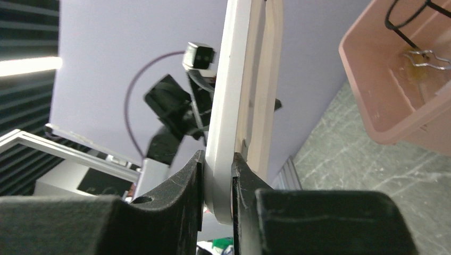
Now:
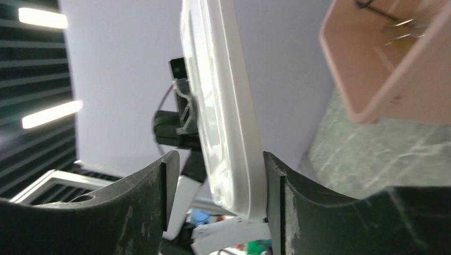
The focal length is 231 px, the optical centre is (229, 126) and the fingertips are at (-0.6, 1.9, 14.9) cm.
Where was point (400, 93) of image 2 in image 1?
[428, 122]
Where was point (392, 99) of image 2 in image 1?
[422, 126]
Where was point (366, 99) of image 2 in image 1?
[386, 120]
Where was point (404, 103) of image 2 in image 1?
[430, 131]
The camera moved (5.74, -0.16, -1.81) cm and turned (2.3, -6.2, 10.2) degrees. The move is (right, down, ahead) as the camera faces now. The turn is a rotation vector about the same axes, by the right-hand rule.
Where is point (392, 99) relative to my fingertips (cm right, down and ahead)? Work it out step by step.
In image 1: (422, 126)
Lens distortion: small
Corrected for the turn = (422, 126) rotated by (-2.3, 6.2, -10.2) degrees = (466, 96)
Shift in x = 466 - 392 = 74 px
Pixels from centre = 466 - 229 = 237 px
Depth = (focal length × move right - pixels from centre × move ahead) / shift = (231 × 5.74 - 237 × (-1.81)) / 74 = (1325.94 - (-428.97)) / 74 = 1754.91 / 74 = 23.7 cm
Right of the camera = (x - centre x) × depth / focal length = (392 - 229) × 23.7 / 231 = 16.7 cm
Down from the camera = (y - centre y) × depth / focal length = (99 - 126) × 23.7 / 231 = -2.8 cm
From the fingertips = (right, down, depth) - fingertips = (16.7, -2.8, 23.7) - (-0.6, 1.9, 14.9) = (17.3, -4.7, 8.8) cm
Between the fingers? no
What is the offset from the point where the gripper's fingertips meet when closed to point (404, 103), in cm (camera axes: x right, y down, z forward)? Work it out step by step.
In image 1: (430, 131)
Lens distortion: small
Corrected for the turn = (430, 131) rotated by (-2.3, 6.2, -10.2) degrees = (476, 99)
Shift in x = 476 - 404 = 72 px
Pixels from centre = 476 - 229 = 247 px
Depth = (focal length × move right - pixels from centre × move ahead) / shift = (231 × 5.74 - 247 × (-1.81)) / 72 = (1325.94 - (-447.07)) / 72 = 1773.01 / 72 = 24.6 cm
Right of the camera ≈ 18.8 cm
Down from the camera ≈ -2.5 cm
From the fingertips = (right, down, depth) - fingertips = (18.8, -2.5, 24.6) - (-0.6, 1.9, 14.9) = (19.4, -4.4, 9.7) cm
Between the fingers? no
